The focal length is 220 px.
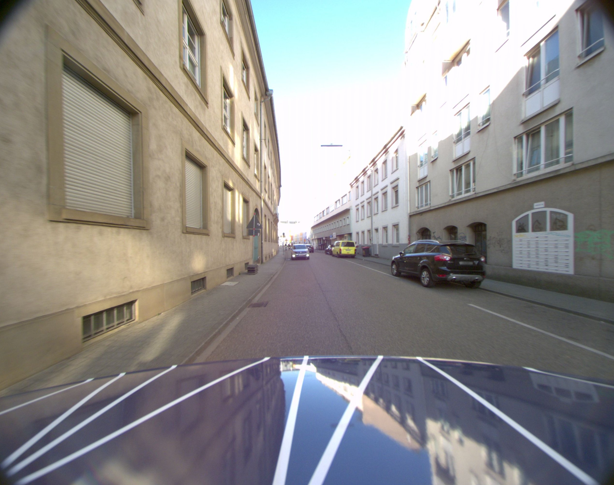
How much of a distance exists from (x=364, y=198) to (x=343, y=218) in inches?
355

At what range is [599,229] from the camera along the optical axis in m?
5.55

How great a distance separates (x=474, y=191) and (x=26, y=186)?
12.9 metres

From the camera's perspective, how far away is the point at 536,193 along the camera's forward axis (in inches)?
278

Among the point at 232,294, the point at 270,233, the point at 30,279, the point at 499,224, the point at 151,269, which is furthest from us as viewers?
the point at 270,233

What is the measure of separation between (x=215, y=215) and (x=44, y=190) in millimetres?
5190

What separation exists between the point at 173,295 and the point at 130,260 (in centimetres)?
154

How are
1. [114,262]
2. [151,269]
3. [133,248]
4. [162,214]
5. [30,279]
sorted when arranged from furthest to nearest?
[162,214] → [151,269] → [133,248] → [114,262] → [30,279]

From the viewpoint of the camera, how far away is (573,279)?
606 cm

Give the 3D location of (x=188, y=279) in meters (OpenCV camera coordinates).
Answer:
(-3.22, 0.99, 5.93)

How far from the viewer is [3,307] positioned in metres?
2.30

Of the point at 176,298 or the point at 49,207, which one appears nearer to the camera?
the point at 49,207

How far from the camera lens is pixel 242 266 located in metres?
11.2

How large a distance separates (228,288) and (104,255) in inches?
188

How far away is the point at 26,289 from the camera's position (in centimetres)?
249

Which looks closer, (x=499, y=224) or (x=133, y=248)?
(x=133, y=248)

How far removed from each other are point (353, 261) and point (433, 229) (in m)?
7.81

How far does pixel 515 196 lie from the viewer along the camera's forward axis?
777cm

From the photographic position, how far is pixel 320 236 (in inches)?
2086

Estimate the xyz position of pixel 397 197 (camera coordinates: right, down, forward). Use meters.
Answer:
(7.39, -3.65, 18.13)

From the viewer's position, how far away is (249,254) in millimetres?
12891

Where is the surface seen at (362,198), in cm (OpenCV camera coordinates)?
(672, -533, 2685)

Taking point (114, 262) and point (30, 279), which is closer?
point (30, 279)
